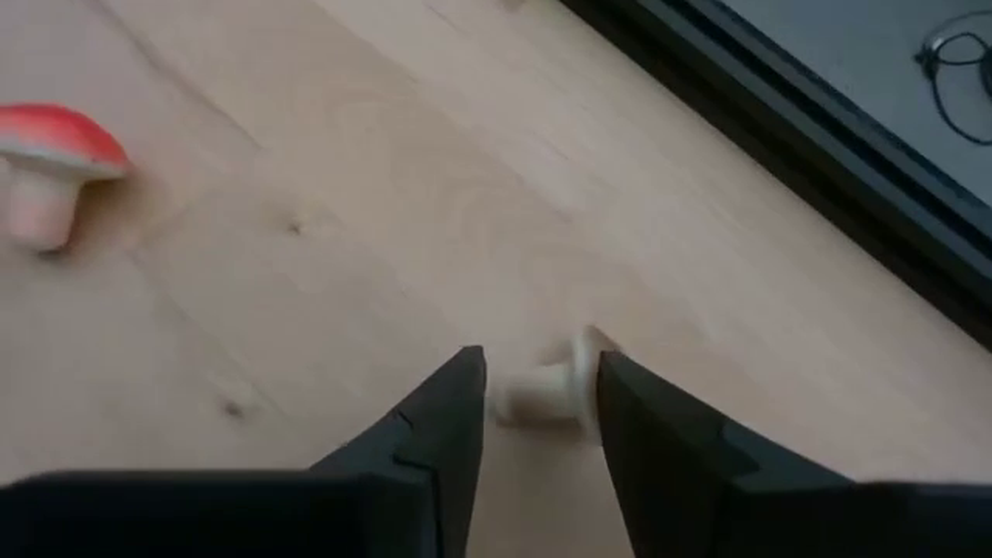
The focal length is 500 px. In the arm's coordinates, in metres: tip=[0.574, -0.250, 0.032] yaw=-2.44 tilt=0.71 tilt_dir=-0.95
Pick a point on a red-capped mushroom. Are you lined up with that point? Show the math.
Red-capped mushroom: pixel (45, 168)
Going straight down, the gripper lands at: (533, 386)
Gap right in the picture ≈ -0.123 m
Gap up in the picture ≈ 0.048 m
Picture right, in the arm's axes = (cos(yaw), sin(yaw)) = (cos(-2.44), sin(-2.44)) = (-0.764, -0.645)
Picture up, in the arm's axes = (-sin(yaw), cos(yaw)) = (0.645, -0.764)
Move = gap right × picture right + gap up × picture up = -0.123 × (-0.764, -0.645) + 0.048 × (0.645, -0.764) = (0.125, 0.043) m
New position = tip + move = (0.574, -0.250) + (0.125, 0.043) = (0.699, -0.207) m
Length of the move = √(0.125² + 0.043²) = 0.132 m
Lined up (within 0.02 m)? 0.132 ≥ 0.02, so no
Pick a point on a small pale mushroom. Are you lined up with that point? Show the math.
Small pale mushroom: pixel (541, 392)
Going straight down, the gripper lands at: (533, 386)
Gap right in the picture ≈ 0.002 m
Gap up in the picture ≈ -0.002 m
Picture right, in the arm's axes = (cos(yaw), sin(yaw)) = (cos(-2.44), sin(-2.44)) = (-0.764, -0.645)
Picture up, in the arm's axes = (-sin(yaw), cos(yaw)) = (0.645, -0.764)
Move = gap right × picture right + gap up × picture up = 0.002 × (-0.764, -0.645) + (-0.002) × (0.645, -0.764) = (-0.003, 0.000) m
New position = tip + move = (0.574, -0.250) + (-0.003, 0.000) = (0.571, -0.250) m
Length of the move = √((-0.003)² + 0.000²) = 0.003 m
Lined up (within 0.02 m)? 0.003 < 0.02, so yes
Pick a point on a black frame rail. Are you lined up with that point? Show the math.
Black frame rail: pixel (806, 140)
Going straight down, the gripper lands at: (533, 386)
Gap right in the picture ≈ 0.086 m
Gap up in the picture ≈ 0.075 m
Picture right, in the arm's axes = (cos(yaw), sin(yaw)) = (cos(-2.44), sin(-2.44)) = (-0.764, -0.645)
Picture up, in the arm's axes = (-sin(yaw), cos(yaw)) = (0.645, -0.764)
Move = gap right × picture right + gap up × picture up = 0.086 × (-0.764, -0.645) + 0.075 × (0.645, -0.764) = (-0.017, -0.113) m
New position = tip + move = (0.574, -0.250) + (-0.017, -0.113) = (0.557, -0.363) m
Length of the move = √((-0.017)² + (-0.113)²) = 0.114 m
Lined up (within 0.02 m)? 0.114 ≥ 0.02, so no
